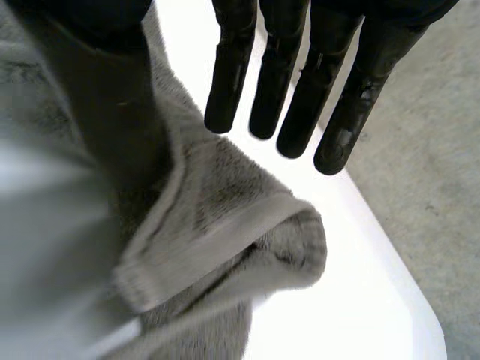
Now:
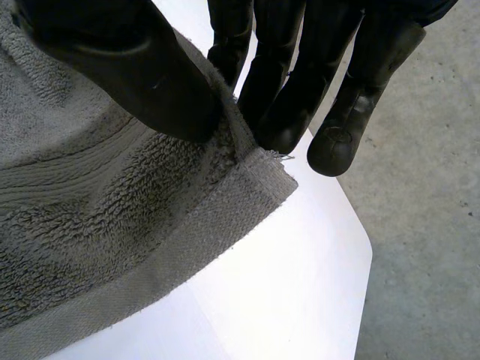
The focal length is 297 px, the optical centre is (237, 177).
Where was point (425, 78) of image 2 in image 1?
out of view
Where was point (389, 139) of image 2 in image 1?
[454, 208]
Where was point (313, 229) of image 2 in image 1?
[392, 316]
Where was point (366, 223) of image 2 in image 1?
[431, 298]
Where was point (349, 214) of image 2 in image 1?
[413, 289]
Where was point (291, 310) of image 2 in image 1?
out of view
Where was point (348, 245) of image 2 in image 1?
[423, 330]
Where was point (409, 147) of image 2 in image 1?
[478, 216]
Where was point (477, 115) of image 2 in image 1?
out of view
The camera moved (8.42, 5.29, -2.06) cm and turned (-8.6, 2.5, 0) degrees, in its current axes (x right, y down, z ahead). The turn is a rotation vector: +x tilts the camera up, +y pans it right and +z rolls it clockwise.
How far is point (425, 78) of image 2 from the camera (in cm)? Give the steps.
Match in image 1: out of view, so can't triangulate
Depth: about 57.7 cm
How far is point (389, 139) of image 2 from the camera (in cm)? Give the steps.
Match in image 1: (454, 208)
Lens distortion: small
Without the rotation = (454, 208) rotated by (8.6, -2.5, 0) degrees = (434, 163)
Disparity in x = 434 - 389 = 45 px
Pixels from centre = 434 - 237 = 197 px
Depth = (focal length * move right - pixels from centre * move ahead) / disparity = (297 * 8.42 - 197 * (-2.06)) / 45 = (2500.74 - (-405.82)) / 45 = 2906.56 / 45 = 64.6 cm
